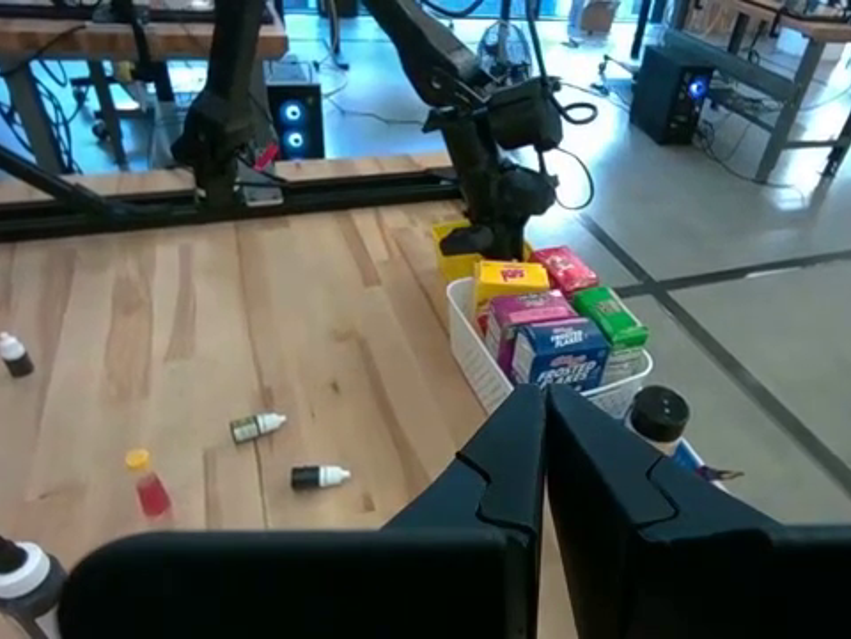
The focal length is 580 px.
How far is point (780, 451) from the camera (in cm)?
171.1
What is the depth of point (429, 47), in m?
0.594
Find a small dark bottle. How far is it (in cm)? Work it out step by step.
Pixel: (13, 352)
Opposite edges: (3, 332), (24, 375)
Span in pixels = √((24 − 3)² + (375 − 332)²) = 48 px
Physical span ≈ 4.5 cm
Depth = focal length × physical span / span in pixels = 580 × 4.5 / 48 = 54.4 cm
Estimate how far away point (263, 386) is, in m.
0.581
